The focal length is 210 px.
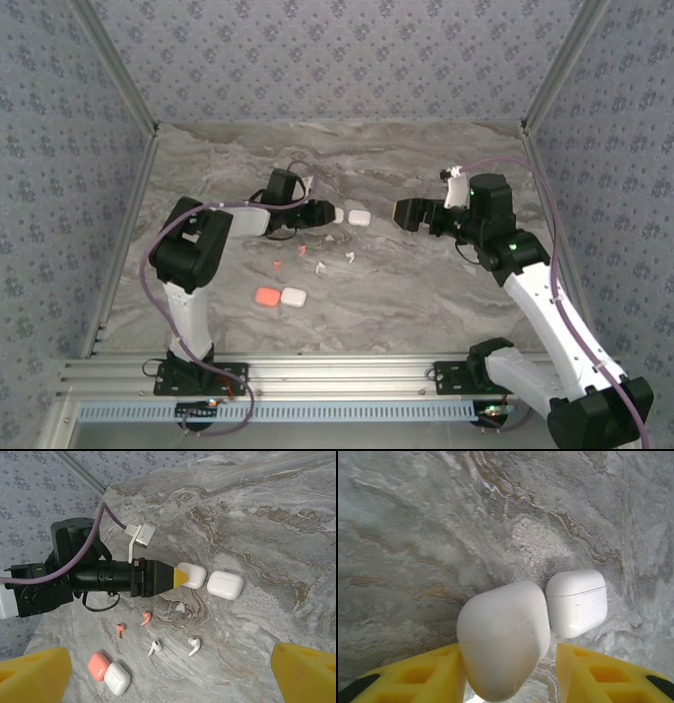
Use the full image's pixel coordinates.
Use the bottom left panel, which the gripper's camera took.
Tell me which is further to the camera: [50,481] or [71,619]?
[50,481]

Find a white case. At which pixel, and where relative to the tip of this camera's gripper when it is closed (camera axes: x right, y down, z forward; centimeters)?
[117, 678], offset (-9.8, 15.6, 29.1)

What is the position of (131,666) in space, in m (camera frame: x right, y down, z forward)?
(-0.072, 0.175, 0.402)

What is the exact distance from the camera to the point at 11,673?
7.0 cm

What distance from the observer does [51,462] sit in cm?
72.5

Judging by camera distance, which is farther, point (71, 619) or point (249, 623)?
point (71, 619)

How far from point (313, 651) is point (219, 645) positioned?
0.259m

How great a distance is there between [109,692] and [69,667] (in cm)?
37.1

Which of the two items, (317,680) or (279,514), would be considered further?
(279,514)

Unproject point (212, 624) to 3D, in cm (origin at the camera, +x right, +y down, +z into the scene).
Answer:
(7.4, 8.1, 34.6)

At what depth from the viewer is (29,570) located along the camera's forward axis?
28.9 cm

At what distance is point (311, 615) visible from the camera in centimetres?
27.4

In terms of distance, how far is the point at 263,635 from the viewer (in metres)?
0.296

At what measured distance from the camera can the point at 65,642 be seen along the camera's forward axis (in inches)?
21.93

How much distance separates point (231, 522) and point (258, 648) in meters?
0.244

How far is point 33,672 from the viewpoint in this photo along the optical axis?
0.230 feet

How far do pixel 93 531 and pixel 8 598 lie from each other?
0.138m

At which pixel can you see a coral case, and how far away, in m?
[98, 665], 0.426 m

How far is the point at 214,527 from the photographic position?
0.430m
